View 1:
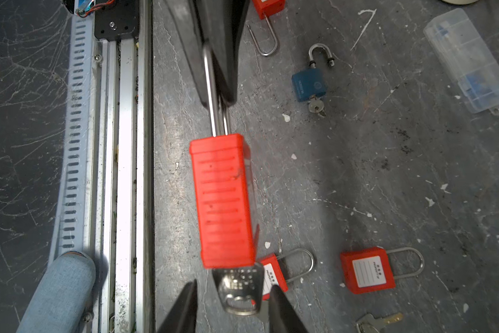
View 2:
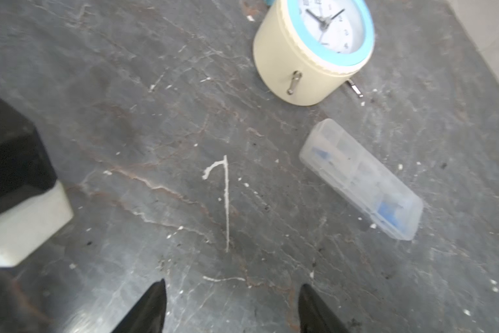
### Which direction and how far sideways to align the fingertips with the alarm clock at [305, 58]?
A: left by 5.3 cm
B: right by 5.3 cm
B

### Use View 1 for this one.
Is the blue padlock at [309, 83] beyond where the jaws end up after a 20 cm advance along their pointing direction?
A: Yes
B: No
A

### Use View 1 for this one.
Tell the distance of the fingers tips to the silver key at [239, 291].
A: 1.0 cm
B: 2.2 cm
A

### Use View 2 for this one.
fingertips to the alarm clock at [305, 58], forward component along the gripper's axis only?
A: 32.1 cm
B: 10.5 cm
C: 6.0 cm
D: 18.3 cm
B

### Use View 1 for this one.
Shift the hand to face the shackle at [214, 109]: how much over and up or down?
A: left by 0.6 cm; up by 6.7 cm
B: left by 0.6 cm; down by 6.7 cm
A

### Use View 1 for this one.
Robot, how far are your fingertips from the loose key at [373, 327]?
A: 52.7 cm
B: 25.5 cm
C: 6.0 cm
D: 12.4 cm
B

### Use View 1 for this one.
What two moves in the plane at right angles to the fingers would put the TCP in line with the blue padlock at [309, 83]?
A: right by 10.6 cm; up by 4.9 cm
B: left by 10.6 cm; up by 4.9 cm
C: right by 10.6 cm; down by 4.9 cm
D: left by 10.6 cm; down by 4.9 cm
A

